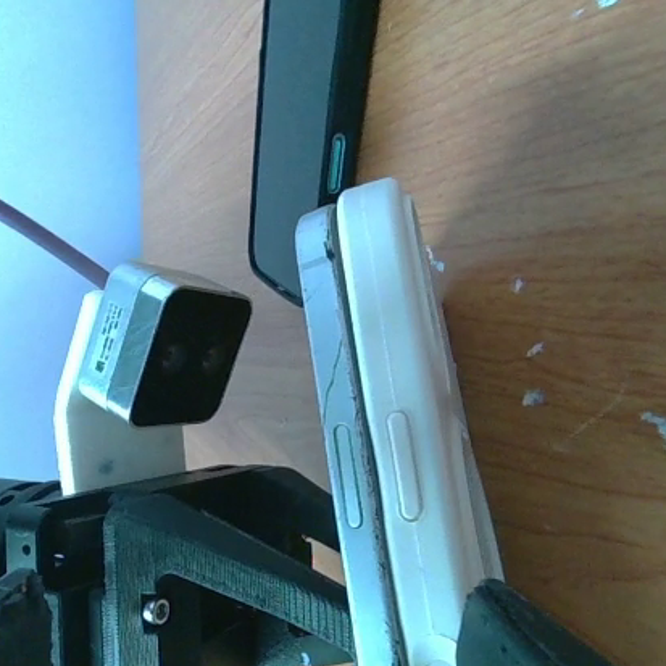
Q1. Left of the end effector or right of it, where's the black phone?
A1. right

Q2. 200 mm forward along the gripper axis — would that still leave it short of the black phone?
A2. no

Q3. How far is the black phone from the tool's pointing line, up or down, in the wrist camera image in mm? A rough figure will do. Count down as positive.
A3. -78

